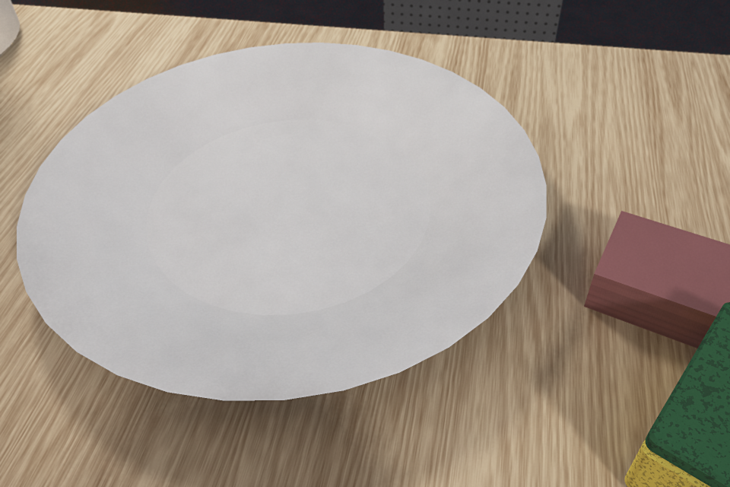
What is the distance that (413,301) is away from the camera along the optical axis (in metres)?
0.240

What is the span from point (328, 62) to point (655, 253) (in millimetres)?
181

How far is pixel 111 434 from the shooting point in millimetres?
220

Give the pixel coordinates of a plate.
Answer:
(281, 221)

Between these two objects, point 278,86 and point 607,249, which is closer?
point 607,249

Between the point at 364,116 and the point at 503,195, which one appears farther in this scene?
the point at 364,116

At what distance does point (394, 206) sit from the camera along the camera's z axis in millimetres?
284

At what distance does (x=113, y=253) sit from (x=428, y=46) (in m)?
0.207

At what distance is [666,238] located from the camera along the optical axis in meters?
0.247

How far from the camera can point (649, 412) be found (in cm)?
22.0

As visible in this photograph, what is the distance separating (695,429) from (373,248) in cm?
12.9

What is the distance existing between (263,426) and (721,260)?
166mm

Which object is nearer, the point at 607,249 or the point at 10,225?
the point at 607,249

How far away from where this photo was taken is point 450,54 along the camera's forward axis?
1.221ft

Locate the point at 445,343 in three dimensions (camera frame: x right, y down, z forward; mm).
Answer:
(25, 32, 217)

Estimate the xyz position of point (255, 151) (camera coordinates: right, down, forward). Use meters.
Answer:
(-0.050, -0.042, 0.313)

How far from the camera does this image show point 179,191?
0.968ft

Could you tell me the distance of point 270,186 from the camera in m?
0.295
